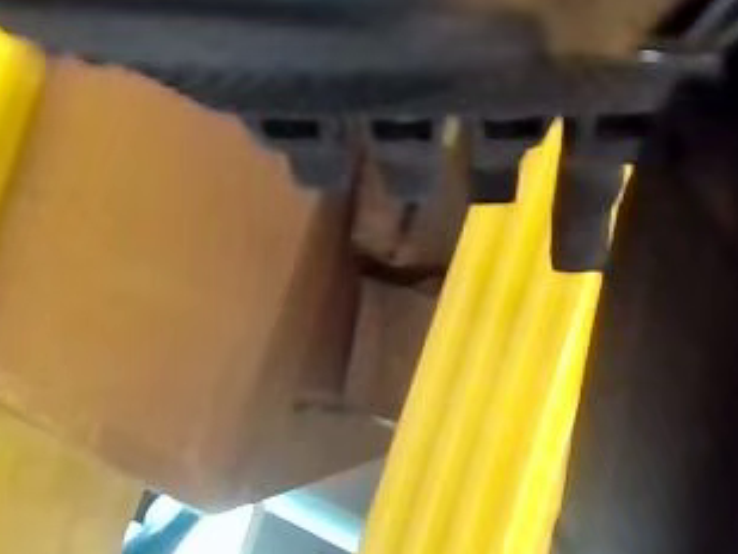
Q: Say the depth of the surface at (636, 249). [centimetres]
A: The depth of the surface at (636, 249) is 6 cm.
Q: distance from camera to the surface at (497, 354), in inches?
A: Measured from the camera, the surface at (497, 354) is 9 in away.
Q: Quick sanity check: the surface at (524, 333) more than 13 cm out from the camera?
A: yes
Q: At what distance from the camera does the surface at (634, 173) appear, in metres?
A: The range from the camera to the surface at (634, 173) is 0.06 m.
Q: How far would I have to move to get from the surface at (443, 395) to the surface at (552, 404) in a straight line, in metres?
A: The direct distance between the surface at (443, 395) and the surface at (552, 404) works out to 0.03 m.
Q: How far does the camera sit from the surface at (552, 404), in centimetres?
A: From the viewpoint of this photo, the surface at (552, 404) is 21 cm away.
